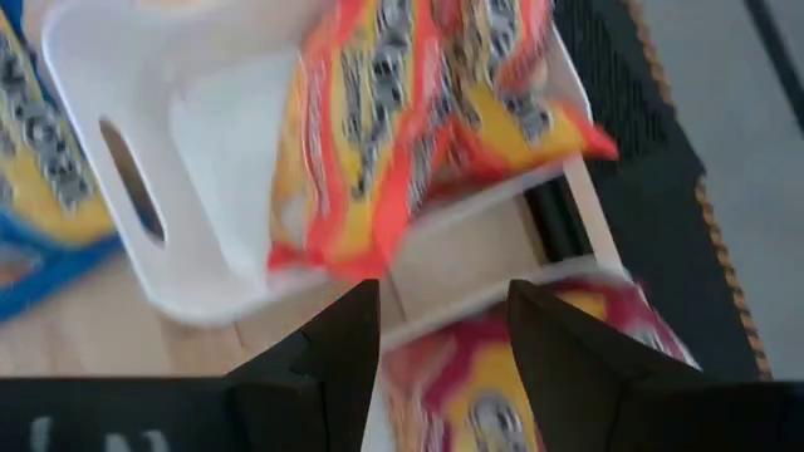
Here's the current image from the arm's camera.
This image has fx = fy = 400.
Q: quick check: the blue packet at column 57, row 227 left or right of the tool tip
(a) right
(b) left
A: (b) left
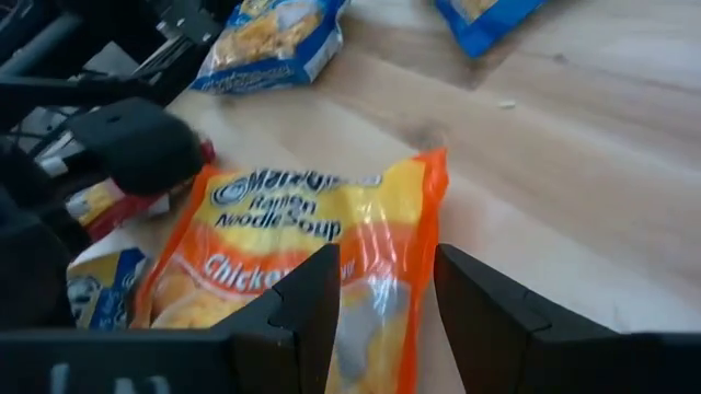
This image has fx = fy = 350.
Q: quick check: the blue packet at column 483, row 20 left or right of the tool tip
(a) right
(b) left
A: (a) right
